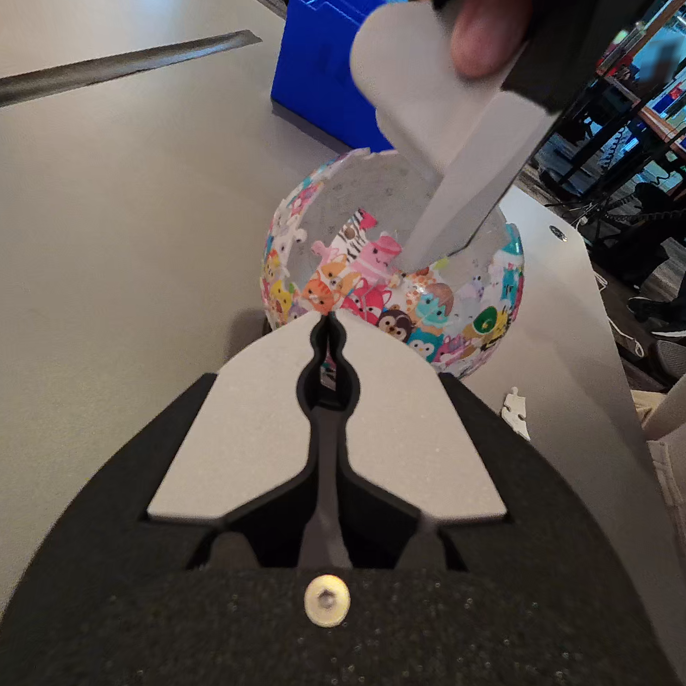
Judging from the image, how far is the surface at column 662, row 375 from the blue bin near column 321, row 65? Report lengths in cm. Around 52.3 cm
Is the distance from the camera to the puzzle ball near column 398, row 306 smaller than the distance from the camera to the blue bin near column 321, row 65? Yes
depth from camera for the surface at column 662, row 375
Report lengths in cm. Around 46.1 cm
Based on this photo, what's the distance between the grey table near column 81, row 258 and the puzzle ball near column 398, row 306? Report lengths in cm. Around 17.7 cm
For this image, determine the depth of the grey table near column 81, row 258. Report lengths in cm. Around 19.9 cm
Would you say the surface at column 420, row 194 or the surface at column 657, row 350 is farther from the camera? The surface at column 657, row 350
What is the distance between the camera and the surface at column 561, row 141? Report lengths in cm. Around 444.7 cm
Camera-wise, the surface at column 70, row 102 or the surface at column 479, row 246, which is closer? The surface at column 479, row 246
